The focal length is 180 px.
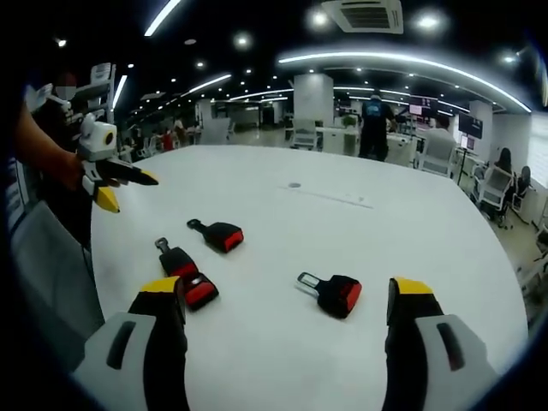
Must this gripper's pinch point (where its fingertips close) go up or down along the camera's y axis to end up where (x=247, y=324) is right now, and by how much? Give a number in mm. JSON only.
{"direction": "down", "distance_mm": 91}

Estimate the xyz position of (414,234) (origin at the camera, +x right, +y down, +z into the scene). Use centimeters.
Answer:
(33.7, 7.5, 35.4)

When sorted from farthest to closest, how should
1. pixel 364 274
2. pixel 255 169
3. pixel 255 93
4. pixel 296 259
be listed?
pixel 255 93 → pixel 255 169 → pixel 296 259 → pixel 364 274

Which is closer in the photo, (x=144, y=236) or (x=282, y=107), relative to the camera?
(x=144, y=236)

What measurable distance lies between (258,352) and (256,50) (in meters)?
5.385

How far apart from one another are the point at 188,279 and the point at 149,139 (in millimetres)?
5345

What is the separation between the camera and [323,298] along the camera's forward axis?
8.24 inches

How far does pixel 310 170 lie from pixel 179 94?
6373mm

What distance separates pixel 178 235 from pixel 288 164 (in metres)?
0.655

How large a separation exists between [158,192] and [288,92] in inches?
239.48

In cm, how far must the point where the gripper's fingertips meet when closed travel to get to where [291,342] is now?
10.9

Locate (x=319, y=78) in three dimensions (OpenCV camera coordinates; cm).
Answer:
(120.7, -370.5, 432.7)

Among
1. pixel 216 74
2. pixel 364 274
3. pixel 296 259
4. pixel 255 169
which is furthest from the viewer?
pixel 216 74

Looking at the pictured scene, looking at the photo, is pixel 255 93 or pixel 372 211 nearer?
pixel 372 211

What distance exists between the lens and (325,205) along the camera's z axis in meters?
0.499

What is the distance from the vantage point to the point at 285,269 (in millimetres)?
284

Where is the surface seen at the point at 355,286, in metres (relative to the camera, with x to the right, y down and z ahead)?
(0.101, 0.109, 0.207)

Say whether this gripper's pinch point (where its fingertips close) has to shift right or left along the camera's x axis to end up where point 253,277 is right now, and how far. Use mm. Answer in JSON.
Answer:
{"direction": "left", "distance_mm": 43}

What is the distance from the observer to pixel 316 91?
178.83 inches

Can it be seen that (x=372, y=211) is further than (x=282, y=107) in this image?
No

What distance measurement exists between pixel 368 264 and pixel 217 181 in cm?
60.7

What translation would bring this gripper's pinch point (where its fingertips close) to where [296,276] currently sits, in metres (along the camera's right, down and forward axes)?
(0.024, 0.053, 0.142)

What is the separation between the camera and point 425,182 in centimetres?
71.1

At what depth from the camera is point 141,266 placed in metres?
0.261

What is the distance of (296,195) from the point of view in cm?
55.5

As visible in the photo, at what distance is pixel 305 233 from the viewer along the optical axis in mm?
377

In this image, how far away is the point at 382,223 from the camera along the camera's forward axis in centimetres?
40.6
